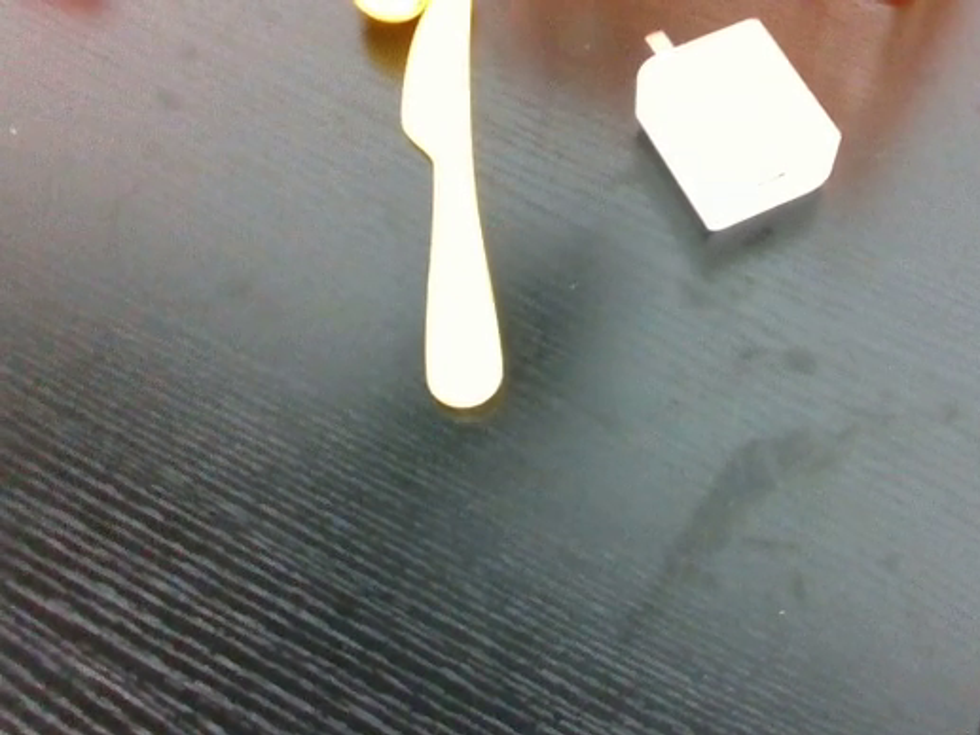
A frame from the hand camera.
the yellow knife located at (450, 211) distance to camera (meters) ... 0.379
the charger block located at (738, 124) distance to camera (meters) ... 0.365
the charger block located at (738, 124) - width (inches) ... 2.0
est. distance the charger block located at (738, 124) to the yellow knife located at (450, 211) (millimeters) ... 97
